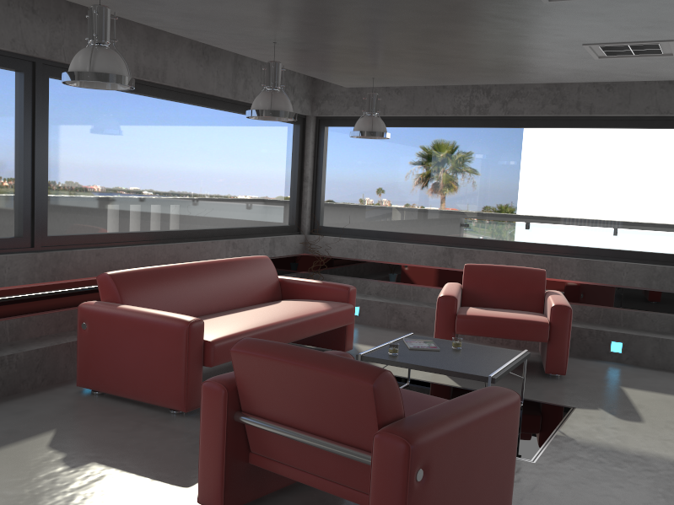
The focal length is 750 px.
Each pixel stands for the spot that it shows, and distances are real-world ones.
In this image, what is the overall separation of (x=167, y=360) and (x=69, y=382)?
1162mm

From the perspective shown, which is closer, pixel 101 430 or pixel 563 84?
pixel 101 430

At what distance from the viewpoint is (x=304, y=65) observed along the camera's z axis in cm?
662

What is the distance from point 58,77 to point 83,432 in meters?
2.91

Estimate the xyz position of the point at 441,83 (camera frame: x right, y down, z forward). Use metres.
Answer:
(1.01, -1.64, 7.35)

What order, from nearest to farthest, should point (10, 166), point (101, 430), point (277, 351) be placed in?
point (277, 351), point (101, 430), point (10, 166)

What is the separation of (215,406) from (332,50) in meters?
3.35

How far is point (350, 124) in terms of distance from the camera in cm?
931

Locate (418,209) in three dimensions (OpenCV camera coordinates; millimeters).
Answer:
(974, -512, 9027)

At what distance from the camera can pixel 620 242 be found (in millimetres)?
8036

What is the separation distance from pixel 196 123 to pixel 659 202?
15.7 ft

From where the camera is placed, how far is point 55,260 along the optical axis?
5.88 m

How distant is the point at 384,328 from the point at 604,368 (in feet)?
8.03

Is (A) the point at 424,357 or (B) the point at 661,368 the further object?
(B) the point at 661,368

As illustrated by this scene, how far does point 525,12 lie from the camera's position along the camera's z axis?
14.4 feet

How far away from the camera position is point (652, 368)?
291 inches

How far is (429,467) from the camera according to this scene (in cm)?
293

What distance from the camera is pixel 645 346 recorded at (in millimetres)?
7440

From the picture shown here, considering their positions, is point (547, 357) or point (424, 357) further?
point (547, 357)

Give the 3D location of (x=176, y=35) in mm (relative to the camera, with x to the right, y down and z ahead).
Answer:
(-1498, -2023, 6978)

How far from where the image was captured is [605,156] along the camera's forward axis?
8064 millimetres

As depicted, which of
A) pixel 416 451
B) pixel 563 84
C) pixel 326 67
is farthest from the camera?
pixel 563 84

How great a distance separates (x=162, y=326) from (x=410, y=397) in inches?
74.9
